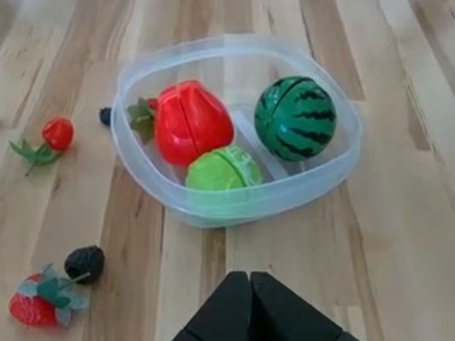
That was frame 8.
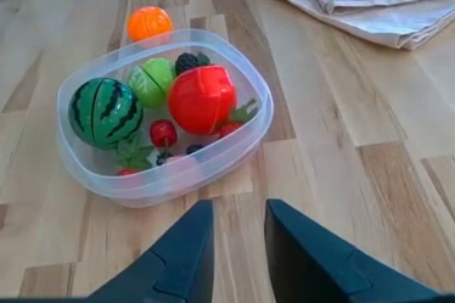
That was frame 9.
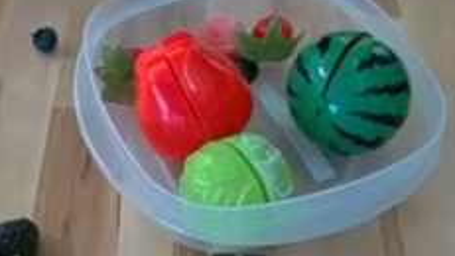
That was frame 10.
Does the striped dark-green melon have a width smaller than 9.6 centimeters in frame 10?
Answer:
yep
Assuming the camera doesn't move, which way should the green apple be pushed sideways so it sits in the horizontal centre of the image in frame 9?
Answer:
right
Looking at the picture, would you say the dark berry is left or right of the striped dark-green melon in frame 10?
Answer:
left
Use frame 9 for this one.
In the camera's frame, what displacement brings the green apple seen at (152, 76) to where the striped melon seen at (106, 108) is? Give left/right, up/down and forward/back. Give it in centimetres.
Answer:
3.2 centimeters to the left; 3.0 centimeters down; 2.5 centimeters back
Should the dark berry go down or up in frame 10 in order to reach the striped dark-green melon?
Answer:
up
